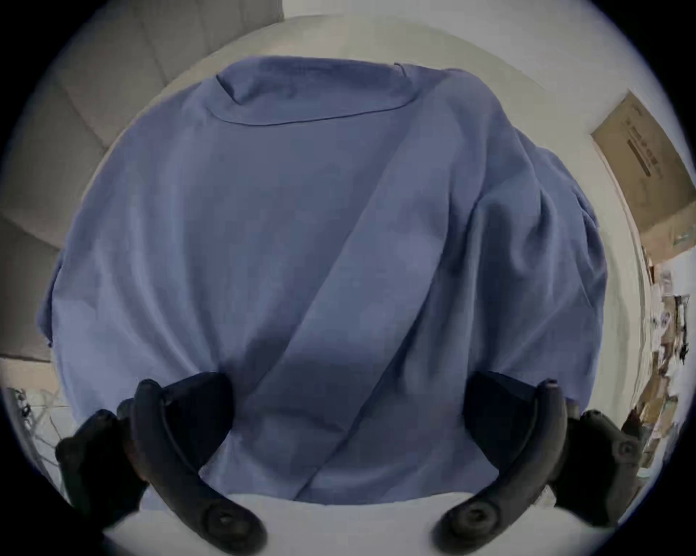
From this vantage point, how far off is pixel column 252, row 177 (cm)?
8.5 cm from the camera.

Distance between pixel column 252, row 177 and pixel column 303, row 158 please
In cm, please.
About 2.6 cm.

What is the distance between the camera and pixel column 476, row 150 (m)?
It's 0.085 m away.

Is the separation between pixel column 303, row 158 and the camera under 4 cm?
No

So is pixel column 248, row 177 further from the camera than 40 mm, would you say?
Yes

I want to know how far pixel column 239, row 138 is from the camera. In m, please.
Estimated at 0.089 m.

